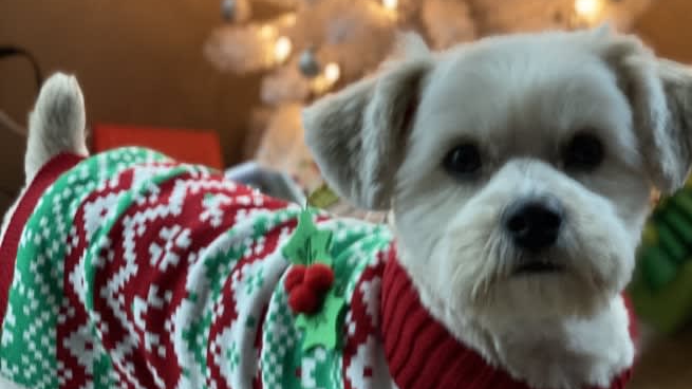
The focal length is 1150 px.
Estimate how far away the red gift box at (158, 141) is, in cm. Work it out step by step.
Endpoints: (91, 134), (223, 153)
Real size ~ 31.0 cm
Size in pixels = sqrt((223 - 91)**2 + (153 - 134)**2) = 133 px
Depth = focal length * real size / size in pixels = 1150 * 31.0 / 133 = 268.0 cm
